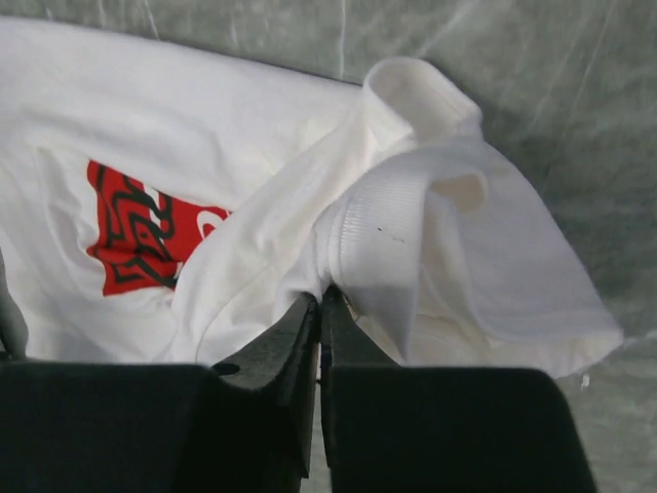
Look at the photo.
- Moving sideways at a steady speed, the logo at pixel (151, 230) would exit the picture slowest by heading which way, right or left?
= right
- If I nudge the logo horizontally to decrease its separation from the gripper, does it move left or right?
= right
